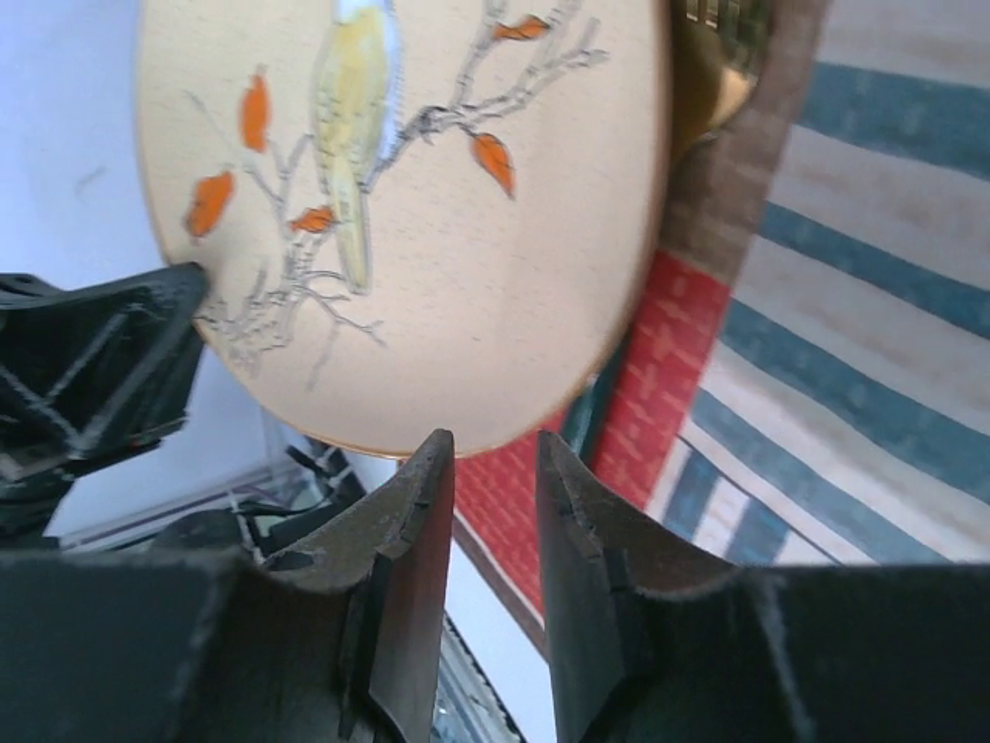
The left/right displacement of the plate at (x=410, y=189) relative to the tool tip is 25 millimetres left.
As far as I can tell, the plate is 188 millimetres from the camera.
